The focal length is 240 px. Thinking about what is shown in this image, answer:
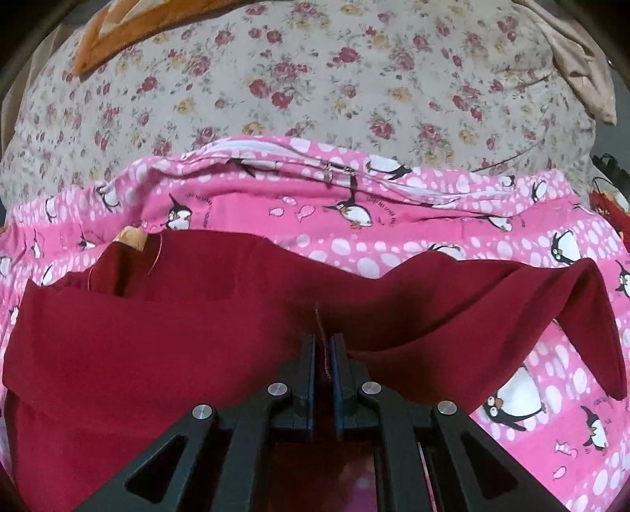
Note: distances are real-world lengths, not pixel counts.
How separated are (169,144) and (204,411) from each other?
11.43 inches

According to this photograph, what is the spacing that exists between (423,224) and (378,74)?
19.1 centimetres

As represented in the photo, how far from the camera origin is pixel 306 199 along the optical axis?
0.232 meters

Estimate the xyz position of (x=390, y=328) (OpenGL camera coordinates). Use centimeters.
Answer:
(4.5, -3.1, -14.0)

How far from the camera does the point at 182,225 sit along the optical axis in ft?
0.747

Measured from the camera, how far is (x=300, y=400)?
0.072 metres

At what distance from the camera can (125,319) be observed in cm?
13.2

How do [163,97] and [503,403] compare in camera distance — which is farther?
[163,97]

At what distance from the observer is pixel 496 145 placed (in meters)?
0.227

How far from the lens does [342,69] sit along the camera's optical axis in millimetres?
203

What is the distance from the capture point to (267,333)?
134mm

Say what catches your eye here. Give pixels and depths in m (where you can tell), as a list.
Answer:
- pink blanket [393,220]: 0.233 m
- floral bedsheet [315,79]: 0.207 m
- orange cloth [117,35]
- red garment [157,347]: 0.124 m

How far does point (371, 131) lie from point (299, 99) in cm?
8.8

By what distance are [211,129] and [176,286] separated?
18.0 cm

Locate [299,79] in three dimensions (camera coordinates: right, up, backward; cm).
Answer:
(-1.9, 22.2, -20.6)

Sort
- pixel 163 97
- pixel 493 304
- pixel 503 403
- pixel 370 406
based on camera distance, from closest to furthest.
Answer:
pixel 370 406
pixel 503 403
pixel 493 304
pixel 163 97

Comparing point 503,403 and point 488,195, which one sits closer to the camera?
point 503,403

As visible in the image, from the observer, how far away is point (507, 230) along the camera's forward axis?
21.8cm
